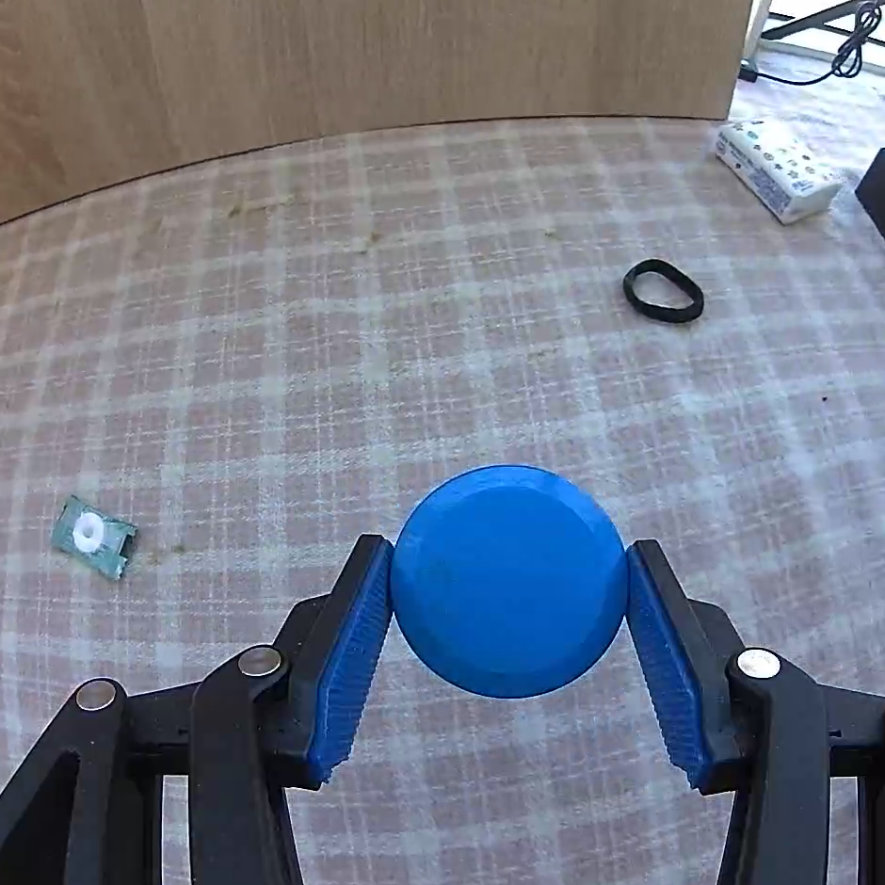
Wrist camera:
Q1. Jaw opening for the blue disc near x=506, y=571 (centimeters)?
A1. A gripper closing on the blue disc near x=506, y=571 needs an opening of about 4.7 cm.

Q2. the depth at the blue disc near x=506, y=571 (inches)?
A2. In camera coordinates, the blue disc near x=506, y=571 has a depth of 4.3 in.

